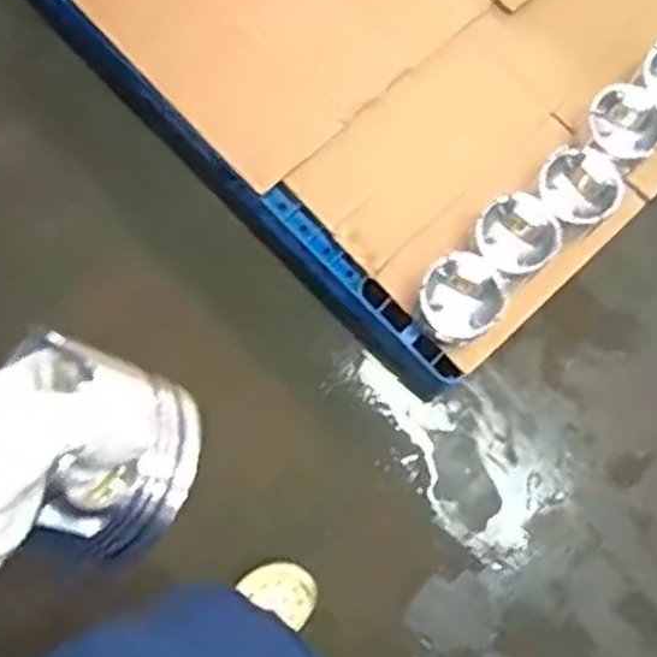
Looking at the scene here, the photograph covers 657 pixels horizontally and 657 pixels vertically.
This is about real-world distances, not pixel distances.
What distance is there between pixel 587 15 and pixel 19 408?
43.91 inches

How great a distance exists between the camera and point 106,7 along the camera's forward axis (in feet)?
4.19

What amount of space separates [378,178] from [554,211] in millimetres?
260

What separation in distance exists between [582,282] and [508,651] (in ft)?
1.82

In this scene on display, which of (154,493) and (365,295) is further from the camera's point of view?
(365,295)

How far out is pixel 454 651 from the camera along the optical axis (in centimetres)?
125.3

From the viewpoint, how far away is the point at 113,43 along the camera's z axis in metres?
1.26

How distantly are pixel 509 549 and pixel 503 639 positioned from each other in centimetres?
12.2

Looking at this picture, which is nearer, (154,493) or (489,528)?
(154,493)

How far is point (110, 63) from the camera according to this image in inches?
51.46

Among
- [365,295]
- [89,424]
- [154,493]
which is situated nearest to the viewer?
[89,424]

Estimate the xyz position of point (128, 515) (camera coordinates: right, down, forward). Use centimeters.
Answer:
(-11.1, 10.2, 49.4)

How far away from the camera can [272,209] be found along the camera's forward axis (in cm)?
124.1

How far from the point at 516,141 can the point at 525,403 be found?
40.5 cm

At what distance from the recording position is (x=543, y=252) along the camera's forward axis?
1142mm

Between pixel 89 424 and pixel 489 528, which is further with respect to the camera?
pixel 489 528

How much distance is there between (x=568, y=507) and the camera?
1.29 meters

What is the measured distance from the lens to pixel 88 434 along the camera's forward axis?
0.43 metres

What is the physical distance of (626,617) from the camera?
127.1 centimetres

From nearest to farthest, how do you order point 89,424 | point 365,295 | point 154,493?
point 89,424 < point 154,493 < point 365,295

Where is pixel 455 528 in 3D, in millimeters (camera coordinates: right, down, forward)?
(189, 288, 1281)

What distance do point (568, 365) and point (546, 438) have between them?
0.12 metres

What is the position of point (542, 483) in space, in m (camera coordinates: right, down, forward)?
(0.322, 0.226, 1.293)
